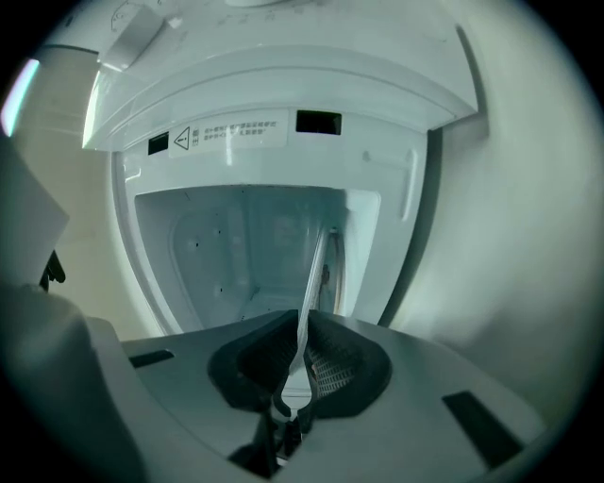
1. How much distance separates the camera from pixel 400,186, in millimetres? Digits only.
63
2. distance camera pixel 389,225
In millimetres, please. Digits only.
71
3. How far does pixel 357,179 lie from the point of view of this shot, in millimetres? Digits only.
64
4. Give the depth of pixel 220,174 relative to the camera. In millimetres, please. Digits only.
67
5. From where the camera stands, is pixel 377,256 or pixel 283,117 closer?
pixel 283,117
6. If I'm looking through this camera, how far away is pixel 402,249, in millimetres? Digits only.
75
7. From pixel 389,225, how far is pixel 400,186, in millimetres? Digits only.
22
